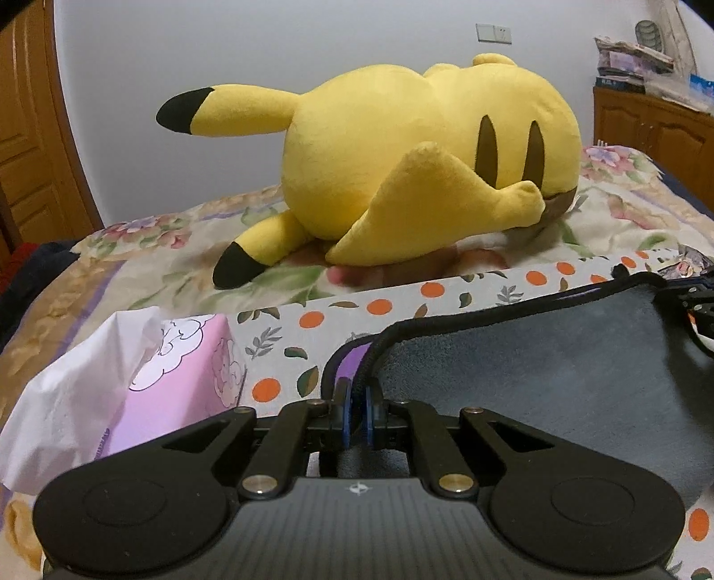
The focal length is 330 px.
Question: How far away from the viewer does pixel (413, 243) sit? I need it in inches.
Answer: About 11.6 inches from the camera.

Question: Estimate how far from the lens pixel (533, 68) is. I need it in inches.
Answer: Depth: 42.0 inches.

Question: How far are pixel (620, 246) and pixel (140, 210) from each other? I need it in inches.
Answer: ~68.1 inches

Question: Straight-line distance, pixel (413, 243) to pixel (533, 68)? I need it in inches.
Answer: I'd say 58.7 inches.

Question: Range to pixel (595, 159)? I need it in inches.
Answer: It's roughly 23.3 inches from the lens.

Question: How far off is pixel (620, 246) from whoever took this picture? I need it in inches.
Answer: It's 13.2 inches away.

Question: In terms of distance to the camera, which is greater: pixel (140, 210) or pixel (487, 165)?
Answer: I think pixel (140, 210).

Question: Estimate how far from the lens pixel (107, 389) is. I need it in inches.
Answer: Maybe 4.7 inches.

